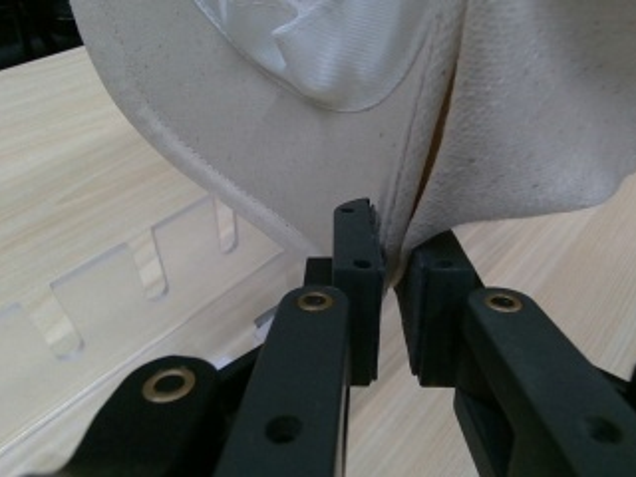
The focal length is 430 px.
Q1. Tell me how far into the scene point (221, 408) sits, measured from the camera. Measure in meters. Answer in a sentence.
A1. That's 0.064 meters.

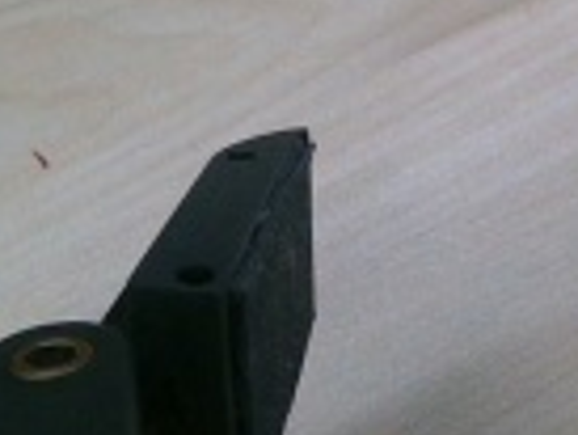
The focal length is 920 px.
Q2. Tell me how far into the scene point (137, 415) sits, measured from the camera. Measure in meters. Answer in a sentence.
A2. That's 0.069 meters.

